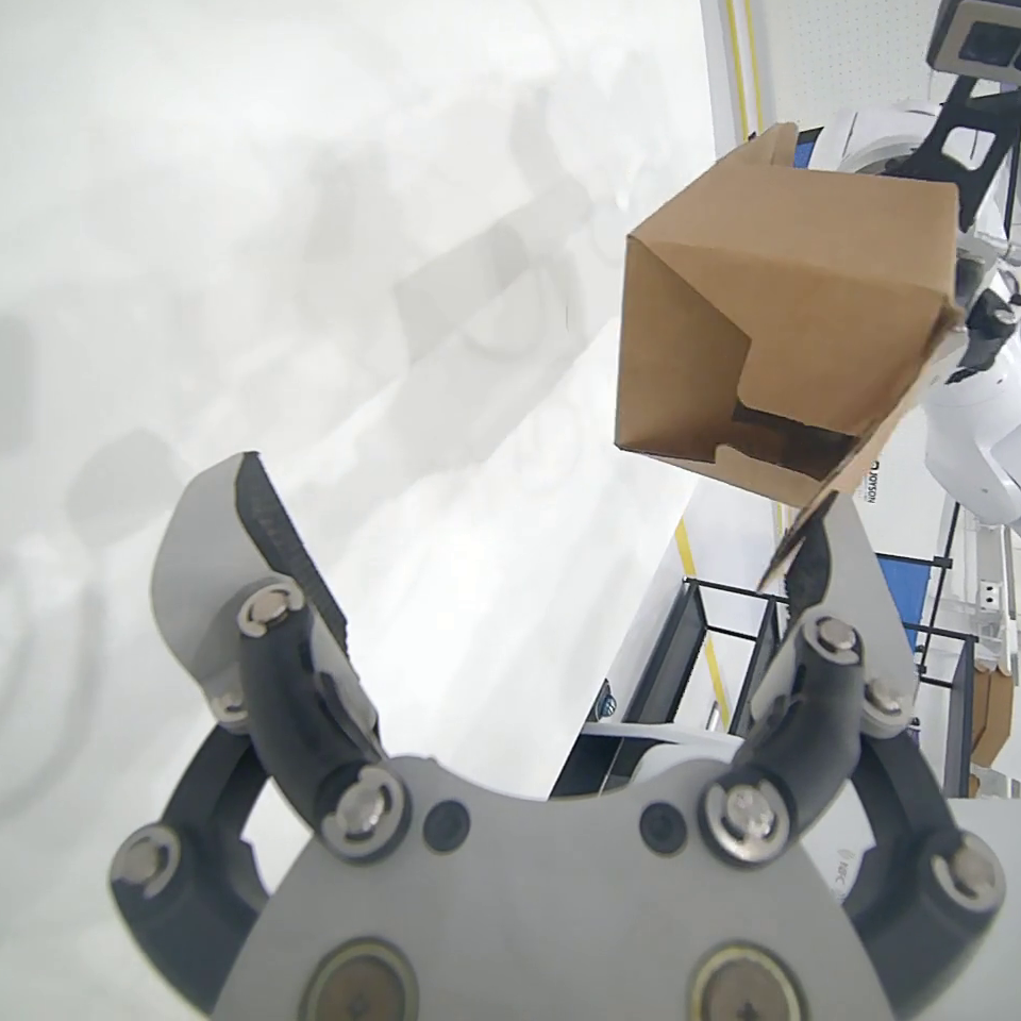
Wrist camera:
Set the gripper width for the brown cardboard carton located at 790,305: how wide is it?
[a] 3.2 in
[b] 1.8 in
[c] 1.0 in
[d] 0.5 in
a
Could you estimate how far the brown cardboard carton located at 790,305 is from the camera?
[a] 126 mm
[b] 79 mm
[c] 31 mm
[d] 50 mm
a
